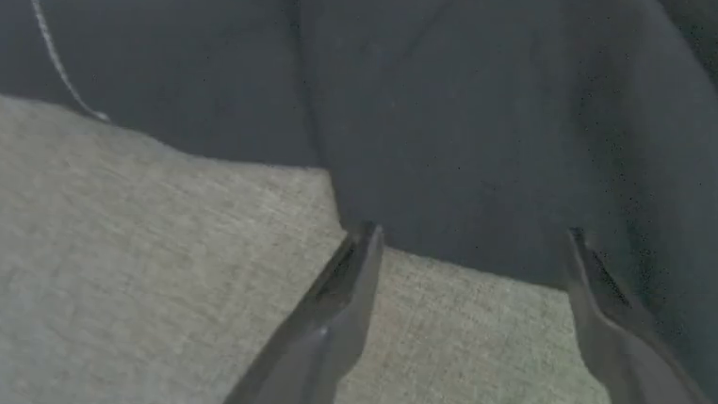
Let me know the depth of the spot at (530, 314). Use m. It's about 0.110 metres away.
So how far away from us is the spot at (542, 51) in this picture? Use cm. Looks like 11.5 centimetres.
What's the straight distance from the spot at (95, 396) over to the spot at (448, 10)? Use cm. approx 12.6 centimetres
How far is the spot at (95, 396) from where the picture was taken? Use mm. Its depth is about 122 millimetres.
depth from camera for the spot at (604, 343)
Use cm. Depth: 7.4 centimetres.
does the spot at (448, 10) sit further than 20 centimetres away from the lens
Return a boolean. False
